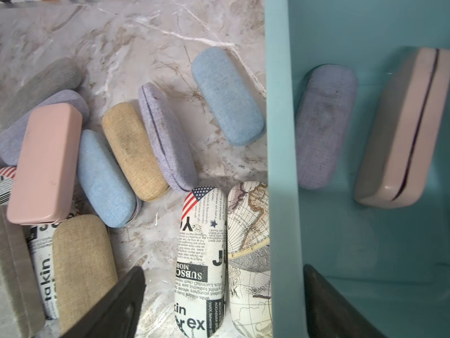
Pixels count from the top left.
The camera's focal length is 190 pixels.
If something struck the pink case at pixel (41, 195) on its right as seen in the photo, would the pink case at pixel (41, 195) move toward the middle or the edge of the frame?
The edge.

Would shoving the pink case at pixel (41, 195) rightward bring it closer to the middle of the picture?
Yes.

